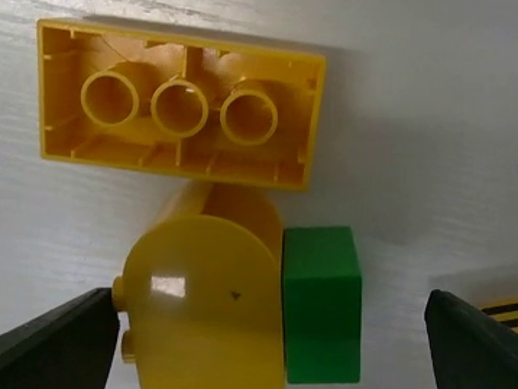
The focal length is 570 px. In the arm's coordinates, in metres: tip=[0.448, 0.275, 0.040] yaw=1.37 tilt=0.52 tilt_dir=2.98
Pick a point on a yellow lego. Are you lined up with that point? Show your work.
Yellow lego: pixel (207, 110)
Where the gripper would land: (269, 303)
Offset right in the picture ≈ -0.012 m
Offset up in the picture ≈ 0.051 m
Picture right, in the arm's axes = (cos(yaw), sin(yaw)) = (cos(1.37), sin(1.37)) = (0.199, 0.980)
Picture up, in the arm's axes = (-sin(yaw), cos(yaw)) = (-0.980, 0.199)
Move = offset right * picture right + offset up * picture up = -0.012 * (0.199, 0.980) + 0.051 * (-0.980, 0.199) = (-0.052, -0.002) m
New position = tip + move = (0.448, 0.275) + (-0.052, -0.002) = (0.396, 0.273) m
Length of the move = sqrt((-0.052)^2 + (-0.002)^2) = 0.052 m
Lined up (within 0.02 m)? 0.052 >= 0.02, so no
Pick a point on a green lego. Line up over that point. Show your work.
Green lego: pixel (323, 281)
Where the gripper would land: (269, 303)
Offset right in the picture ≈ 0.014 m
Offset up in the picture ≈ 0.013 m
Picture right, in the arm's axes = (cos(yaw), sin(yaw)) = (cos(1.37), sin(1.37)) = (0.199, 0.980)
Picture up, in the arm's axes = (-sin(yaw), cos(yaw)) = (-0.980, 0.199)
Move = offset right * picture right + offset up * picture up = 0.014 * (0.199, 0.980) + 0.013 * (-0.980, 0.199) = (-0.010, 0.016) m
New position = tip + move = (0.448, 0.275) + (-0.010, 0.016) = (0.438, 0.291) m
Length of the move = sqrt((-0.010)^2 + 0.016^2) = 0.019 m
Lined up before the move (within 0.02 m)? 0.019 < 0.02, so yes
